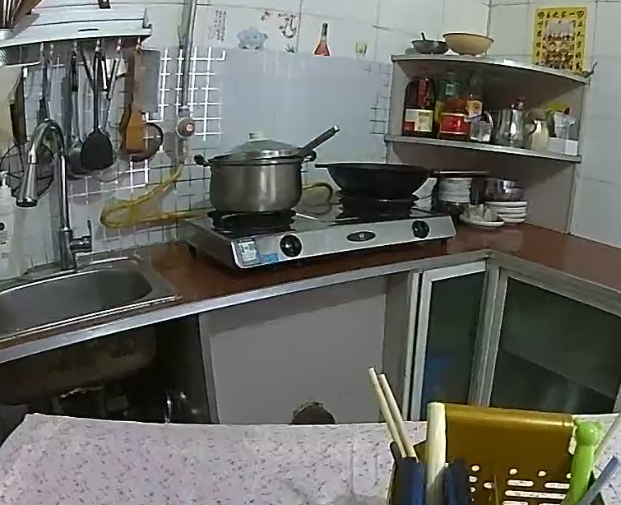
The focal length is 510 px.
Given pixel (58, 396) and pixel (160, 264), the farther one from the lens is pixel (160, 264).
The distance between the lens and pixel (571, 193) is 181 cm.
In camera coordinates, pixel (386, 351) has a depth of 145 cm.
